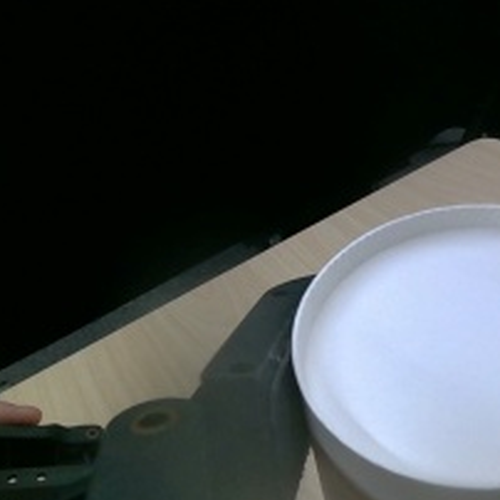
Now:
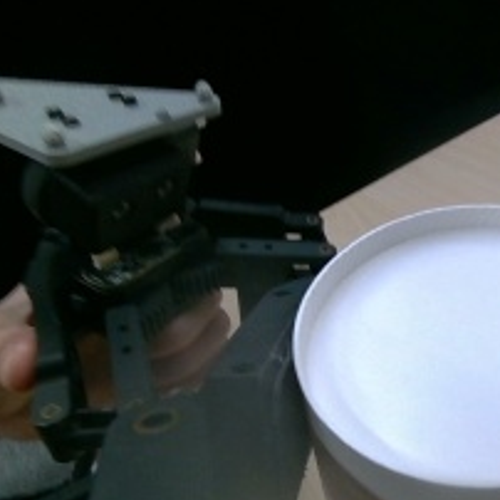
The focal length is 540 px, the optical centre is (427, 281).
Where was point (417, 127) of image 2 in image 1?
[324, 159]
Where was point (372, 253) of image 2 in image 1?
moved
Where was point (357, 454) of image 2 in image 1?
moved
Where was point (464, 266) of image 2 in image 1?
moved
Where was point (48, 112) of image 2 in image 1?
out of view
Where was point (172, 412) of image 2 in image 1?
on the gripper
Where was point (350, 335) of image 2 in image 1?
moved
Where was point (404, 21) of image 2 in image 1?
[313, 46]
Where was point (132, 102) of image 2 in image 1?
moved
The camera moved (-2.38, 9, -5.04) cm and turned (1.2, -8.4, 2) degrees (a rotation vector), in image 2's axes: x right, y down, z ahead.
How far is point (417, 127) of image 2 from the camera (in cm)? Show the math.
Same point in image 1: (324, 159)
Lens distortion: small
Without the rotation = (324, 159) rotated by (-1.2, 8.4, -2) degrees = (401, 175)
Shift in y = 175 - 127 = 48 px
Pixels from centre = 175 - 281 = -106 px
Depth = (focal length × move down - pixels from centre × move ahead) / shift = (540 × 9 - (-106) × (-5.04)) / 48 = (4860 - 534.24) / 48 = 4325.76 / 48 = 90.1 cm
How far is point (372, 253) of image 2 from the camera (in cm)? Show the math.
Same point in image 1: it moved, so can't triangulate
Depth by eye ≈ 9.1 cm
